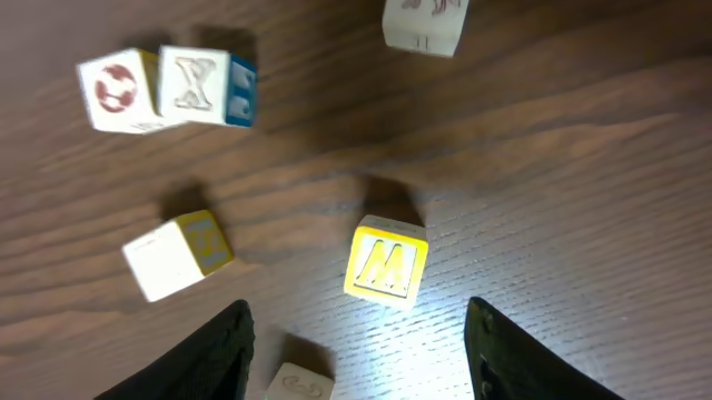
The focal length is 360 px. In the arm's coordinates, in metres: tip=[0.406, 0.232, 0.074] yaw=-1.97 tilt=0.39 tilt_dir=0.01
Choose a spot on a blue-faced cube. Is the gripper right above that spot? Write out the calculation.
Blue-faced cube: pixel (208, 78)
Spot straight below the gripper: (373, 275)
Error right in the picture ≈ -0.069 m
Error up in the picture ≈ 0.081 m
Picture right, in the arm's axes = (cos(yaw), sin(yaw)) = (cos(-1.97), sin(-1.97)) = (-0.389, -0.921)
Picture up, in the arm's axes = (-sin(yaw), cos(yaw)) = (0.921, -0.389)
Move = error right · picture right + error up · picture up = -0.069 · (-0.389, -0.921) + 0.081 · (0.921, -0.389) = (0.101, 0.032) m
Goal = tip + move = (0.406, 0.232) + (0.101, 0.032) = (0.507, 0.264) m
Length of the move = √(0.101² + 0.032²) = 0.106 m
Lined up (within 0.02 m)? 0.106 ≥ 0.02, so no
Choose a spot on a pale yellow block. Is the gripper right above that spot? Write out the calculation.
Pale yellow block: pixel (389, 246)
Spot straight below the gripper: (373, 275)
Error right in the picture ≈ 0.006 m
Error up in the picture ≈ 0.012 m
Picture right, in the arm's axes = (cos(yaw), sin(yaw)) = (cos(-1.97), sin(-1.97)) = (-0.389, -0.921)
Picture up, in the arm's axes = (-sin(yaw), cos(yaw)) = (0.921, -0.389)
Move = error right · picture right + error up · picture up = 0.006 · (-0.389, -0.921) + 0.012 · (0.921, -0.389) = (0.009, -0.010) m
Goal = tip + move = (0.406, 0.232) + (0.009, -0.010) = (0.415, 0.222) m
Length of the move = √(0.009² + (-0.010)²) = 0.013 m
Lined up (within 0.02 m)? 0.013 < 0.02, so yes
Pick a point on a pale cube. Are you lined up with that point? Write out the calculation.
Pale cube: pixel (117, 77)
Spot straight below the gripper: (373, 275)
Error right in the picture ≈ -0.111 m
Error up in the picture ≈ 0.082 m
Picture right, in the arm's axes = (cos(yaw), sin(yaw)) = (cos(-1.97), sin(-1.97)) = (-0.389, -0.921)
Picture up, in the arm's axes = (-sin(yaw), cos(yaw)) = (0.921, -0.389)
Move = error right · picture right + error up · picture up = -0.111 · (-0.389, -0.921) + 0.082 · (0.921, -0.389) = (0.119, 0.070) m
Goal = tip + move = (0.406, 0.232) + (0.119, 0.070) = (0.525, 0.302) m
Length of the move = √(0.119² + 0.070²) = 0.138 m
Lined up (within 0.02 m)? 0.138 ≥ 0.02, so no
